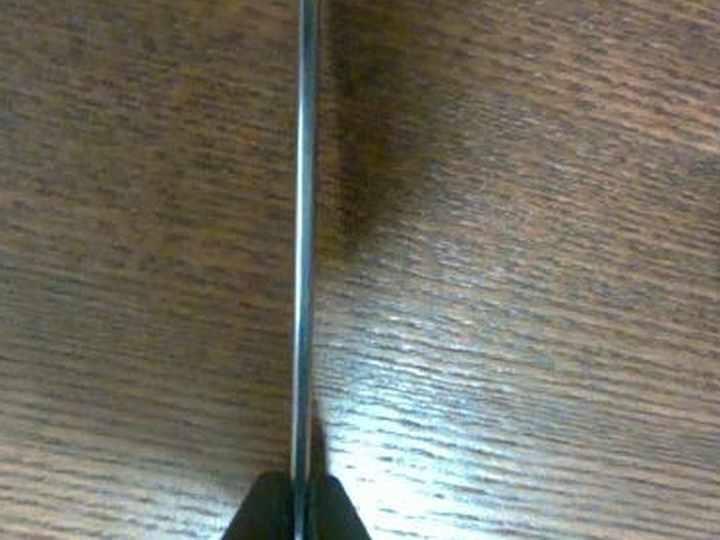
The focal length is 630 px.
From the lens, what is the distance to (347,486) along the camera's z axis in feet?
0.33

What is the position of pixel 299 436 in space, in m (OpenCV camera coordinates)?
(-0.010, 0.026, 0.097)

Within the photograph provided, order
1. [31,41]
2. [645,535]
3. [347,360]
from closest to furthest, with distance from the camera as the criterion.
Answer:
[31,41] < [347,360] < [645,535]

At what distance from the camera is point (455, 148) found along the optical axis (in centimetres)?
8.9

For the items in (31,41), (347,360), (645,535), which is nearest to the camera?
(31,41)

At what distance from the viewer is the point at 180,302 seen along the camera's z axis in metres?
0.09

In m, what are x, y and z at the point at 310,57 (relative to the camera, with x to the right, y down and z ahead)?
(-0.007, -0.028, 0.081)

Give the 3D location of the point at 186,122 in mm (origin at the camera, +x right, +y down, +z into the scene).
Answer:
(-23, -19, 81)

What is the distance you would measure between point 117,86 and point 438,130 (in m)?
0.04

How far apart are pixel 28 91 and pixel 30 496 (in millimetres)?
61

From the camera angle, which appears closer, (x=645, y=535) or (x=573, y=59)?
(x=573, y=59)

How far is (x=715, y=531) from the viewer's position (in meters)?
0.12

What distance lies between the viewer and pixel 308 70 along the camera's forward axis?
82 mm

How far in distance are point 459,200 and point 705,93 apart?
38 mm

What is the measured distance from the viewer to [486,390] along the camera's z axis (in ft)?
0.33

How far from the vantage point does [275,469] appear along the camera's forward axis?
0.321 ft

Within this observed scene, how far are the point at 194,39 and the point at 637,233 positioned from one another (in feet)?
0.23

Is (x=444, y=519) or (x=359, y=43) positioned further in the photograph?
(x=444, y=519)

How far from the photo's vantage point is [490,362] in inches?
3.92

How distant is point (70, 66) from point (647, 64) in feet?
0.25

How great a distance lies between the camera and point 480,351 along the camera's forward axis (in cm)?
9.9

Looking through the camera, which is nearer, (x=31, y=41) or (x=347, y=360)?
(x=31, y=41)

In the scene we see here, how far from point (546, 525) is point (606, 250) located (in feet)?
0.16
